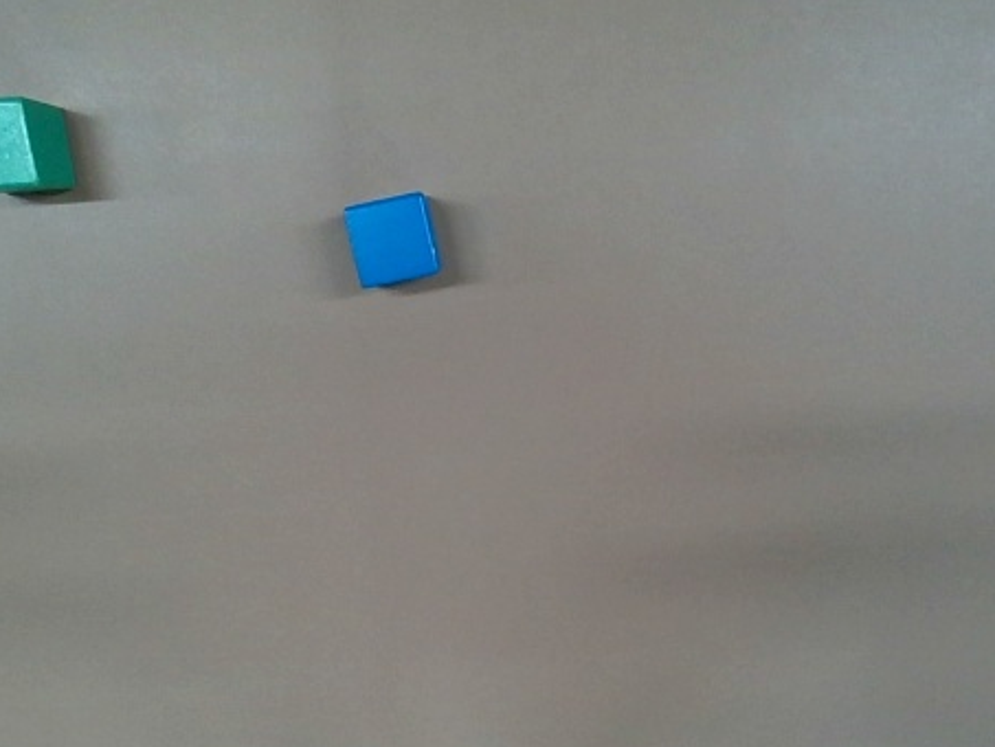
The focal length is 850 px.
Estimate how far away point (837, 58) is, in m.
0.536
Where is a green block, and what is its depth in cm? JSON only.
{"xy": [9, 143], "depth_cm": 49.7}
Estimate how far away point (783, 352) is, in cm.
59.2
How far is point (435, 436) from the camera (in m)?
0.606
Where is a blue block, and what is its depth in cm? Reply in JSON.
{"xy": [389, 227], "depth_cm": 52.0}
